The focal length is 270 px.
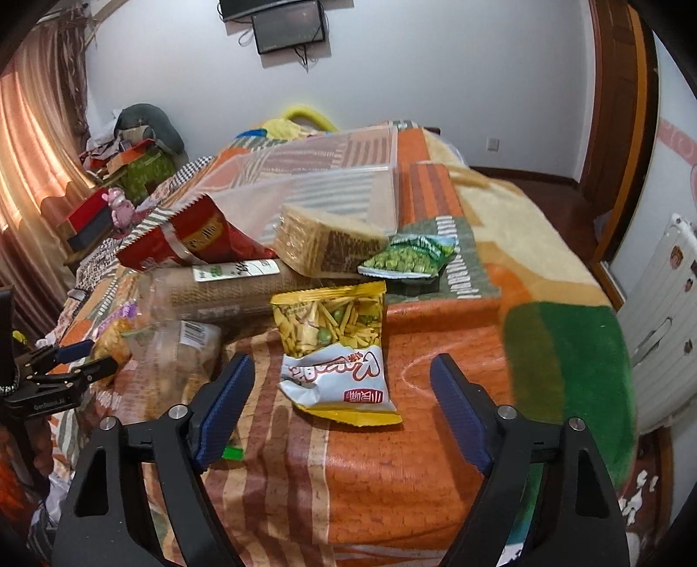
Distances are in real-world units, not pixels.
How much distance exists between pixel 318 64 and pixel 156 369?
5.454ft

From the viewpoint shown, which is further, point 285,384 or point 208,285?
point 208,285

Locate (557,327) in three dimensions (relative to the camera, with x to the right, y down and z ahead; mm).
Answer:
(153, 27, 144)

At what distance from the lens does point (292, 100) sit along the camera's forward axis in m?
1.302

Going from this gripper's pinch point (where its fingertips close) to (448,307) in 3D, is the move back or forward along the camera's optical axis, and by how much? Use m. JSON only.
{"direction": "forward", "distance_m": 0.031}

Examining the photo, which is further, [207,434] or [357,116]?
[357,116]

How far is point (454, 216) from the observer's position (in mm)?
240

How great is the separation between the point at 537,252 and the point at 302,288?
0.214m

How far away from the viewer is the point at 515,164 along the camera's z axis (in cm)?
146.0

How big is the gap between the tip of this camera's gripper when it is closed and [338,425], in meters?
0.038

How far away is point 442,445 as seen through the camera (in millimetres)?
116

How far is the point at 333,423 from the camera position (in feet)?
0.443

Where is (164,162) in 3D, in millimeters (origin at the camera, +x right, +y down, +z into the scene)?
(-1197, -867, 1391)

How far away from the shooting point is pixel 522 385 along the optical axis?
127mm

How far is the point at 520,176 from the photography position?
150.8 centimetres

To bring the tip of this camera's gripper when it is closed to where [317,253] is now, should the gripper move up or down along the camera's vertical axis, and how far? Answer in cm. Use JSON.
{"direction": "up", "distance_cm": 5.9}

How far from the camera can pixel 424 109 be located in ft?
4.261

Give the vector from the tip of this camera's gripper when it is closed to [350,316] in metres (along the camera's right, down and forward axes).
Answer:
(0.004, -0.023, 0.010)

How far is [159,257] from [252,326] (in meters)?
0.079

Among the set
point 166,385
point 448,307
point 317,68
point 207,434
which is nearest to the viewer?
point 207,434

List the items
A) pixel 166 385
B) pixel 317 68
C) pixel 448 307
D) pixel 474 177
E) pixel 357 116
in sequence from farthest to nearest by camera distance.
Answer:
pixel 357 116 > pixel 317 68 > pixel 474 177 > pixel 448 307 > pixel 166 385

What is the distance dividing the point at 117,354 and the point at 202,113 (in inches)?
70.28

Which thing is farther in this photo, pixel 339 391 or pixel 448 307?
pixel 448 307

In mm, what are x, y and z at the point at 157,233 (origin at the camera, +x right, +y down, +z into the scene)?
(-110, -34, 132)

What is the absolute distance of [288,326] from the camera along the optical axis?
0.462 ft

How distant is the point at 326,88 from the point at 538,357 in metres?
1.653

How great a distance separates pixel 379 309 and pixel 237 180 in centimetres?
67.7
